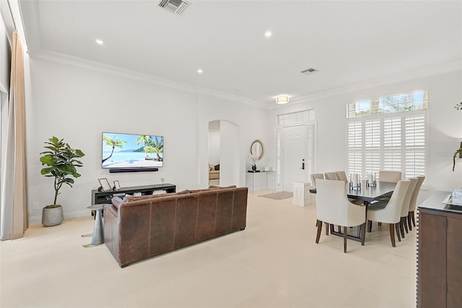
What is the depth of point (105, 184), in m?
4.58
